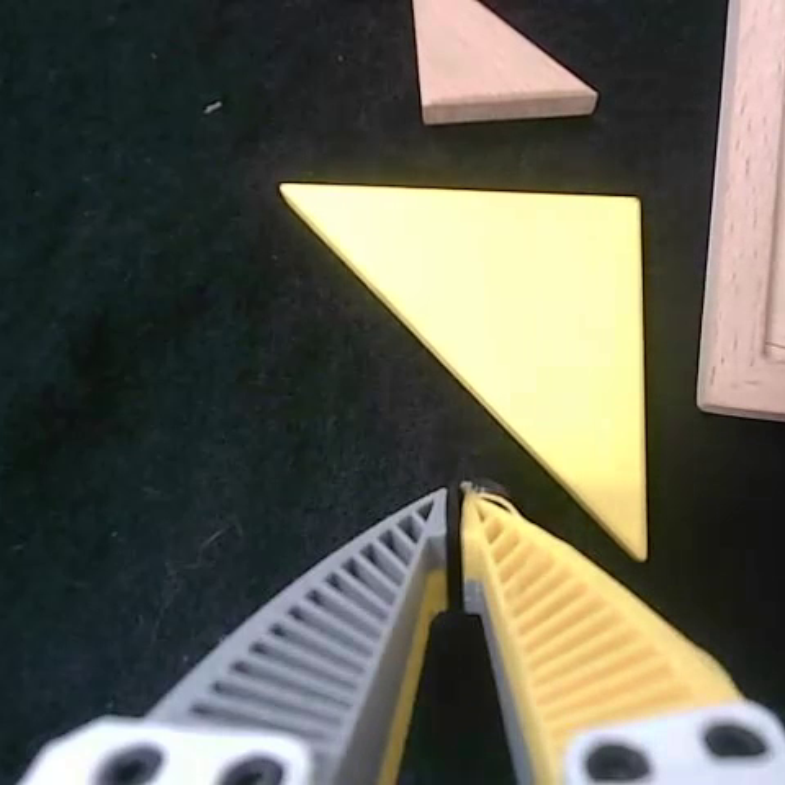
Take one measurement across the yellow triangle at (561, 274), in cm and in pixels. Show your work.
Physical size: about 4.9 cm
Edges: (456, 377), (638, 201)
Apparent size = sqrt((638 - 456)^2 + (377 - 201)^2) = 253 px
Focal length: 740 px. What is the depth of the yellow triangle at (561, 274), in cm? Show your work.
Depth = focal length * physical size / apparent size = 740 * 4.9 / 253 = 14.3 cm
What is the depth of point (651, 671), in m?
0.082
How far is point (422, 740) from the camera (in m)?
0.132
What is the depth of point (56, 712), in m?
0.134
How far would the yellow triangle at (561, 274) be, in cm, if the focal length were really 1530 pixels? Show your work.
Depth = focal length * physical size / apparent size = 1530 * 4.9 / 253 = 29.6 cm
